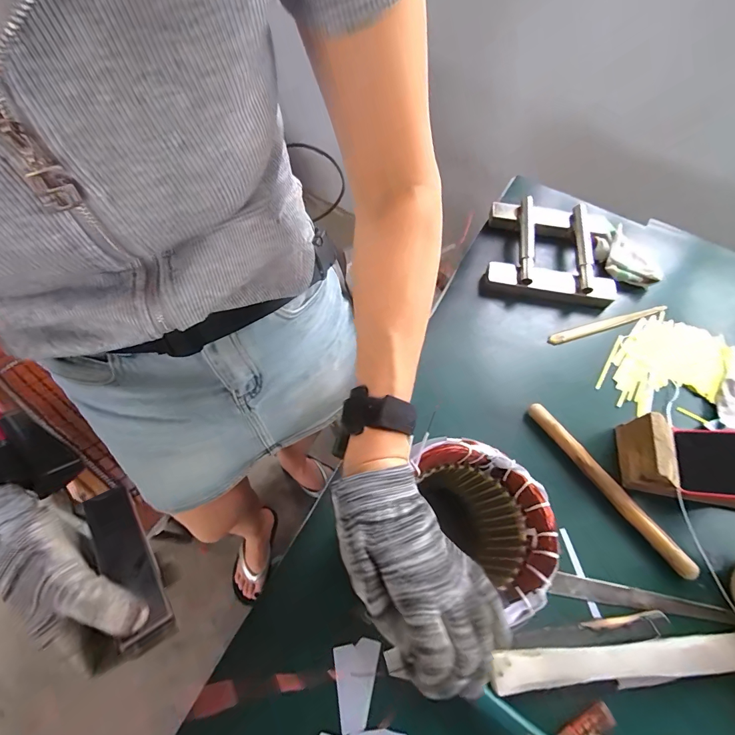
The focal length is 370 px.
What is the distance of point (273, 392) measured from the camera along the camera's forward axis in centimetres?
45.0

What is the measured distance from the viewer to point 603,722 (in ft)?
1.21

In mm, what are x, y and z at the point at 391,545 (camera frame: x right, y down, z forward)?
(15, 108, 228)

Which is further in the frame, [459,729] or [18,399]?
[18,399]

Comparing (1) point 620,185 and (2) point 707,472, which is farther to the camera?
(1) point 620,185

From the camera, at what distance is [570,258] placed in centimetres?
64.6

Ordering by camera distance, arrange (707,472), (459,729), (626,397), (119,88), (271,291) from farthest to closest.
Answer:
1. (707,472)
2. (626,397)
3. (459,729)
4. (271,291)
5. (119,88)

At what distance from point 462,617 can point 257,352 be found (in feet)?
0.92

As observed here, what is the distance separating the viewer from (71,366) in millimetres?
340

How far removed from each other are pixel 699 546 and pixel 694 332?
31.8cm

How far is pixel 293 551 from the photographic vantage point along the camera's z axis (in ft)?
1.43

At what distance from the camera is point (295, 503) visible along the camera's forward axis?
1.11 meters

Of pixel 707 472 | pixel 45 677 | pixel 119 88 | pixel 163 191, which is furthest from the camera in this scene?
pixel 45 677

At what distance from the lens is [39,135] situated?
146 mm

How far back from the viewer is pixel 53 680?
3.096ft

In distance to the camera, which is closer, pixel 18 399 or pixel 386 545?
pixel 386 545

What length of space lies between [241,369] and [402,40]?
0.938ft

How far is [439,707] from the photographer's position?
0.37m

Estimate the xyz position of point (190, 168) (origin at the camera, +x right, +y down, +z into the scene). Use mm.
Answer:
(-85, -95, 178)

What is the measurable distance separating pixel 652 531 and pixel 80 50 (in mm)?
626

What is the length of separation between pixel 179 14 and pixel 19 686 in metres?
1.44

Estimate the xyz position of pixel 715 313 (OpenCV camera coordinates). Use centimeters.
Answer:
(64.0, -10.0, 68.7)

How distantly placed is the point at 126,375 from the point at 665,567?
2.035 feet
